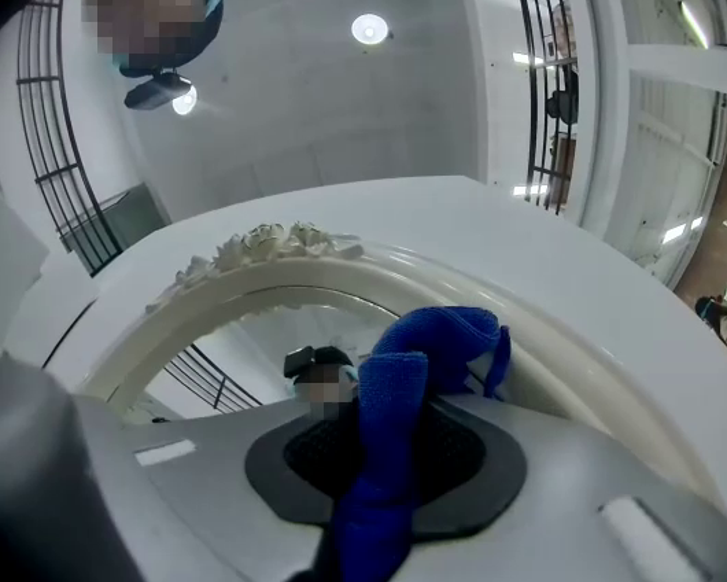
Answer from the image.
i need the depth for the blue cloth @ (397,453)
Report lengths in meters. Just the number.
0.080

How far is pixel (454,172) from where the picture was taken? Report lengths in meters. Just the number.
3.262

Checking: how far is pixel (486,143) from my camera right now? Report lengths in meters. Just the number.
2.713

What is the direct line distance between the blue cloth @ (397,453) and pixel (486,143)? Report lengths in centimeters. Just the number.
424.8

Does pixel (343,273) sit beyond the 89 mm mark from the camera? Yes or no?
yes

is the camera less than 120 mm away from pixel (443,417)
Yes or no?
yes

